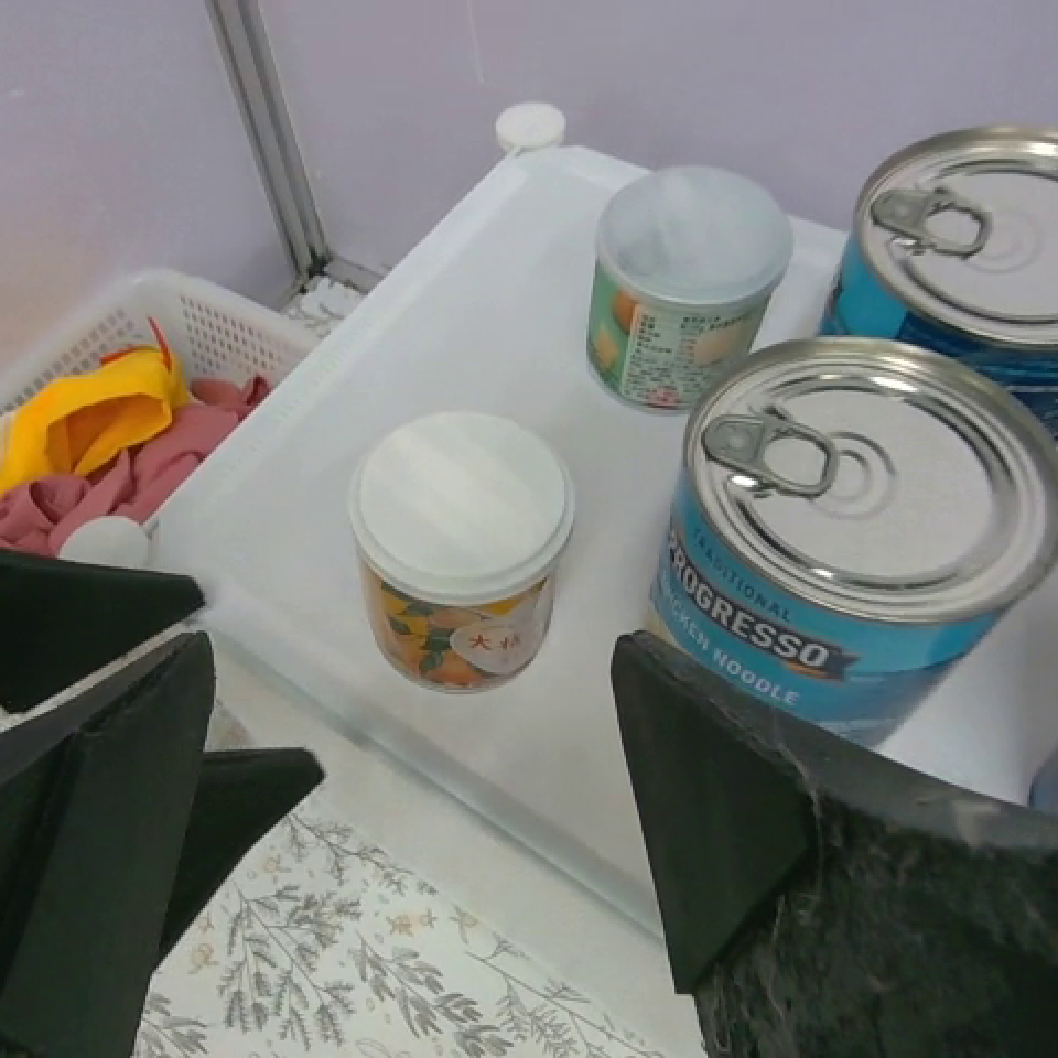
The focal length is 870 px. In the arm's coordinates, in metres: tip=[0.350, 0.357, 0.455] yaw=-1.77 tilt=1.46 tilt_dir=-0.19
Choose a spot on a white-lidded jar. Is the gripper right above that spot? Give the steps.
White-lidded jar: pixel (461, 505)
Going straight down, the gripper lands at: (519, 976)
Gap right in the picture ≈ 0.004 m
Gap up in the picture ≈ 0.077 m
Picture right, in the arm's axes = (cos(yaw), sin(yaw)) = (cos(-1.77), sin(-1.77)) = (-0.198, -0.980)
Picture up, in the arm's axes = (-sin(yaw), cos(yaw)) = (0.980, -0.198)
Move = gap right × picture right + gap up × picture up = 0.004 × (-0.198, -0.980) + 0.077 × (0.980, -0.198) = (0.075, -0.019) m
Target = tip + move = (0.350, 0.357) + (0.075, -0.019) = (0.425, 0.338) m
Length of the move = √(0.075² + (-0.019)²) = 0.077 m
Lined up (within 0.02 m)? 0.077 ≥ 0.02, so no
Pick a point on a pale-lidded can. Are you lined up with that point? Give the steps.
Pale-lidded can: pixel (873, 501)
Going straight down, the gripper lands at: (519, 976)
Gap right in the picture ≈ 0.102 m
Gap up in the picture ≈ 0.050 m
Picture right, in the arm's axes = (cos(yaw), sin(yaw)) = (cos(-1.77), sin(-1.77)) = (-0.198, -0.980)
Picture up, in the arm's axes = (-sin(yaw), cos(yaw)) = (0.980, -0.198)
Move = gap right × picture right + gap up × picture up = 0.102 × (-0.198, -0.980) + 0.050 × (0.980, -0.198) = (0.029, -0.110) m
Target = tip + move = (0.350, 0.357) + (0.029, -0.110) = (0.379, 0.247) m
Length of the move = √(0.029² + (-0.110)²) = 0.114 m
Lined up (within 0.02 m)? 0.114 ≥ 0.02, so no
